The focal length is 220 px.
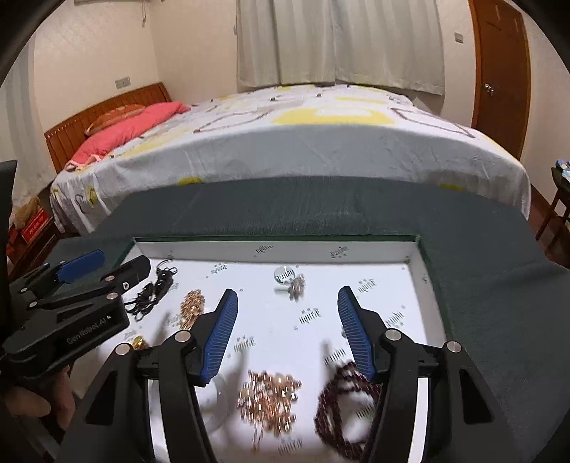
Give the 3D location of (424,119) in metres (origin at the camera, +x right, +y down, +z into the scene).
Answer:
(0.352, -0.309, 0.420)

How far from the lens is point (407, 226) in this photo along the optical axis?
0.841ft

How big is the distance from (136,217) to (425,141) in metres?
0.568

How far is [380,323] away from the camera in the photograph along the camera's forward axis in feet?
0.273

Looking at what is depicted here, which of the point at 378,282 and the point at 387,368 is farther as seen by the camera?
the point at 378,282

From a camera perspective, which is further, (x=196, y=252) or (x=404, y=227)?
(x=404, y=227)

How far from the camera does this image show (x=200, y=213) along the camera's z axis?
34.1 centimetres

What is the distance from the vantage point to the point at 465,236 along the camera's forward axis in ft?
0.730

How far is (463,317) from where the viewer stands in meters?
0.144

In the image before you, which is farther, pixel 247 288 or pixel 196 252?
pixel 196 252

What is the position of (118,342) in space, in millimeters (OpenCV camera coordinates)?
(-179, 109, 157)

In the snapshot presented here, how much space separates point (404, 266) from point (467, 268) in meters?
0.088

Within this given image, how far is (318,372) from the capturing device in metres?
0.137

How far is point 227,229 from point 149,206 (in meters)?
0.233

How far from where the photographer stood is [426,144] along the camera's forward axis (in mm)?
313

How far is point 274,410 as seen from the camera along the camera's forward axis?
11.6 centimetres

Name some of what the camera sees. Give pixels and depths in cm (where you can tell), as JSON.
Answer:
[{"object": "pearl ring", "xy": [290, 281]}, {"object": "gold brooch", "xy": [192, 308], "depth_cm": 18.6}, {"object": "dark red bead bracelet", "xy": [338, 402]}, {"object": "white box tray", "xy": [271, 246], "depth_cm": 20.7}]

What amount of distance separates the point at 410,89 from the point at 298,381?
6.194 feet
